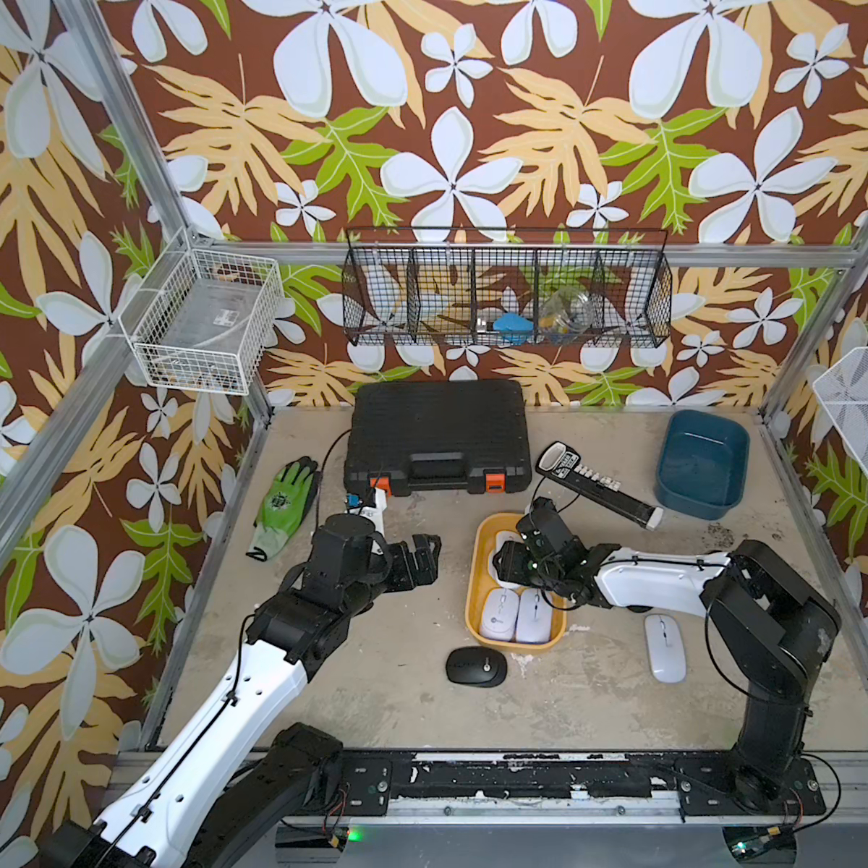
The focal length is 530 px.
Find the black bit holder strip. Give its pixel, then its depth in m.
(558, 459), 1.122 m
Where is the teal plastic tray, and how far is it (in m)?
(704, 455), 1.167 m
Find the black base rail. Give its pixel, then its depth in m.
(445, 783), 0.766 m
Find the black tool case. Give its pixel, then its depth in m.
(472, 435), 1.081 m
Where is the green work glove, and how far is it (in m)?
(294, 490), 1.064 m
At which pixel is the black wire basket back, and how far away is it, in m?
(422, 288), 0.994 m
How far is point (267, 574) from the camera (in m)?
0.97
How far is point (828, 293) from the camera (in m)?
1.02
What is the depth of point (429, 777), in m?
0.77
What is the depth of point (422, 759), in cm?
78.5
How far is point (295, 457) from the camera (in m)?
1.12
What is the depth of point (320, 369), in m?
1.18
